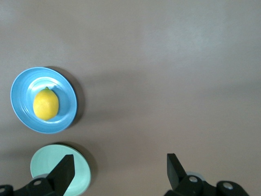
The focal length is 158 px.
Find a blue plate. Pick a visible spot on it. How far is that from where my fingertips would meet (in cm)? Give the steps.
Where the fingertips would meet: at (121, 156), depth ≈ 16.4 cm
Blue plate: at (24, 118), depth ≈ 48.2 cm
Forward = object depth − fingertip depth = 48.2 − 16.4 = 31.8 cm
Right of the fingertips ≈ -32.0 cm
Down from the fingertips ≈ 0.2 cm
Straight-line distance = √(forward² + right² + down²) = √(31.8² + (-32.0)² + 0.2²) = 45.1 cm
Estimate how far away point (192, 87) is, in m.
0.437
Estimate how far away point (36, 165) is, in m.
0.517
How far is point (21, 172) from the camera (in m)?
0.554
